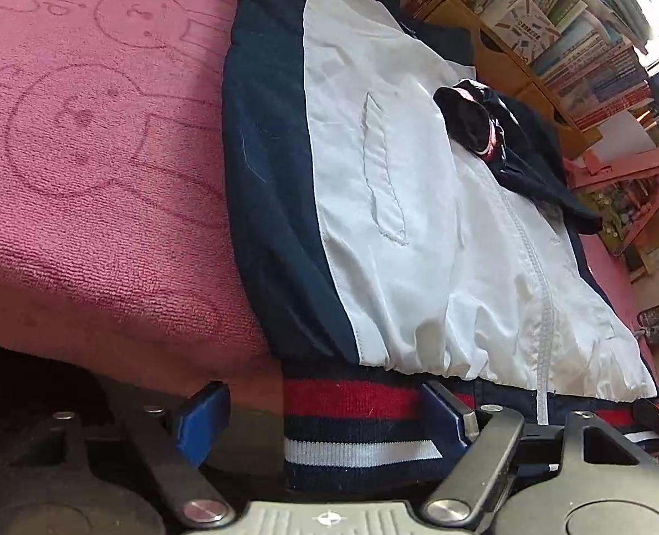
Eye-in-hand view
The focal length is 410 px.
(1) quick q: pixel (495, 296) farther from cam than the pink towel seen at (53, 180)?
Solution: Yes
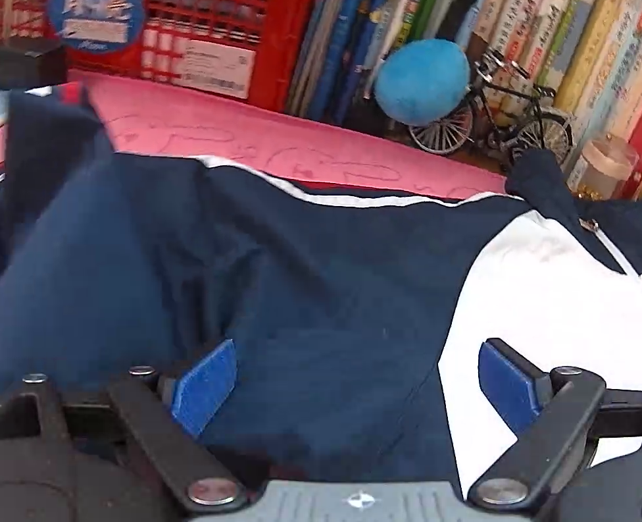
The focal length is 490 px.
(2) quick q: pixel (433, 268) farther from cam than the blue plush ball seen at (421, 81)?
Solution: No
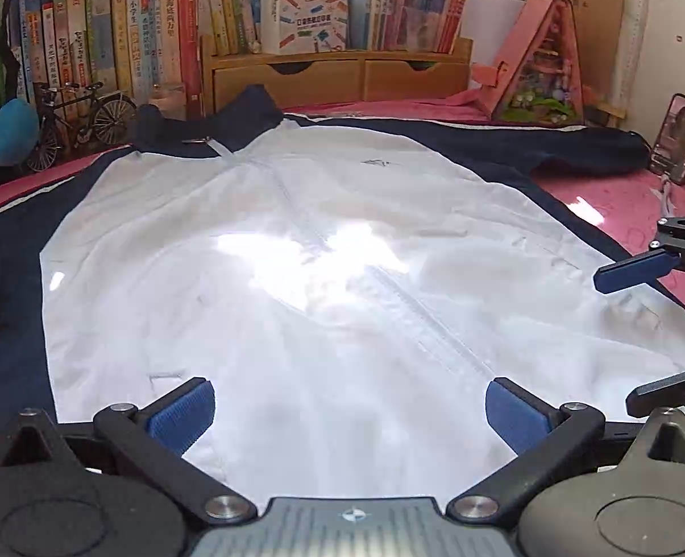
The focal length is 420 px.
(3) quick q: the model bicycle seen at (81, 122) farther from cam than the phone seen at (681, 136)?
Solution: No
